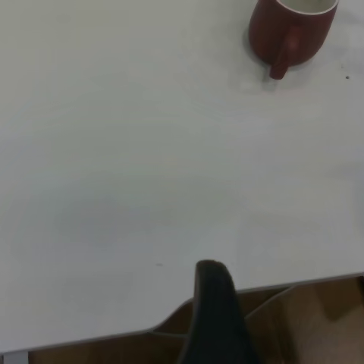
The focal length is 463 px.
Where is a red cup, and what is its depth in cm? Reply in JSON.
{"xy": [292, 30], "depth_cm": 51.1}
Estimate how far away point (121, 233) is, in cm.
48.1
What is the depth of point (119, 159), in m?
0.518
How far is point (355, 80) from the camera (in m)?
0.572
